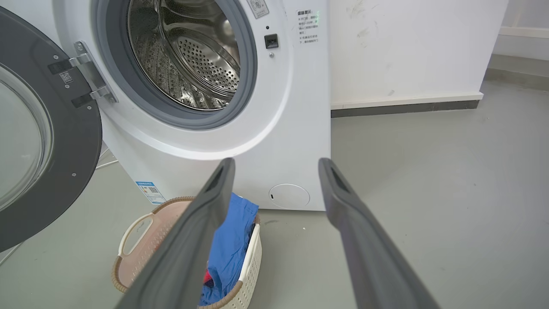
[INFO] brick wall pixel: can't see any brick wall
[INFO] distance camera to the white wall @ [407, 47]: 82.9 centimetres
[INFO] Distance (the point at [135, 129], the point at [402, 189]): 79.3 centimetres
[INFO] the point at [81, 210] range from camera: 84.9 centimetres
